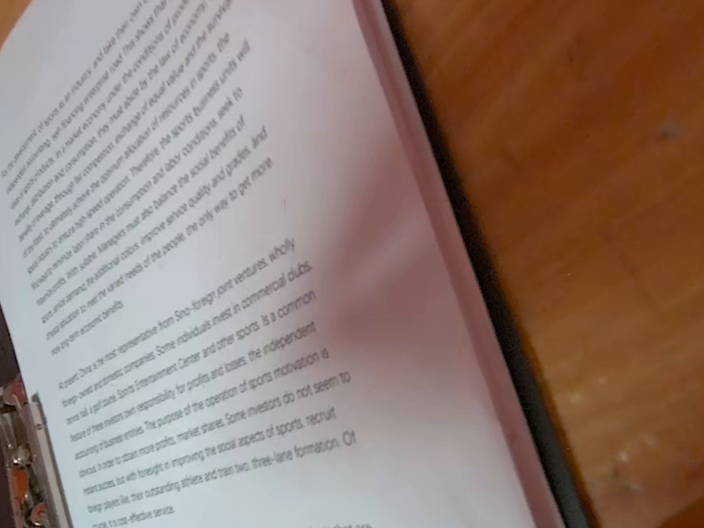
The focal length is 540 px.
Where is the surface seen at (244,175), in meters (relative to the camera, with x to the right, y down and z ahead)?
(-0.027, -0.021, 0.144)

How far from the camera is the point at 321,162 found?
0.128 m

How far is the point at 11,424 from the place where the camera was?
24.9cm

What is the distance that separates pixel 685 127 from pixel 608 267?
0.024m

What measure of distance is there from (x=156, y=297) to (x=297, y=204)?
65 millimetres

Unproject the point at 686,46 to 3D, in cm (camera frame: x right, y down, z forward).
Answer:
(5.2, -3.2, 8.3)

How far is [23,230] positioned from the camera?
0.748ft

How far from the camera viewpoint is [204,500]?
0.534 feet

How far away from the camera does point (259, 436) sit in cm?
14.6

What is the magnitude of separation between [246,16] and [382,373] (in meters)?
0.090

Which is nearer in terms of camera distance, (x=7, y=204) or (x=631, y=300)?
(x=631, y=300)

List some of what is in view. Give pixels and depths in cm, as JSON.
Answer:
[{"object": "metal clip", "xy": [32, 475], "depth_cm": 23.8}, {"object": "sheets", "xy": [255, 241], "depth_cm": 14.3}]

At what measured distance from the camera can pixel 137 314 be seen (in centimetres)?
17.9

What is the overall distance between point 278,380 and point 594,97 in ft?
0.311

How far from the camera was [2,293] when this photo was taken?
0.245 m

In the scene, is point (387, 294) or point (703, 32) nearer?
point (703, 32)

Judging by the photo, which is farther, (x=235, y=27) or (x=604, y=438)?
(x=235, y=27)

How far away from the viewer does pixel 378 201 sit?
0.394ft
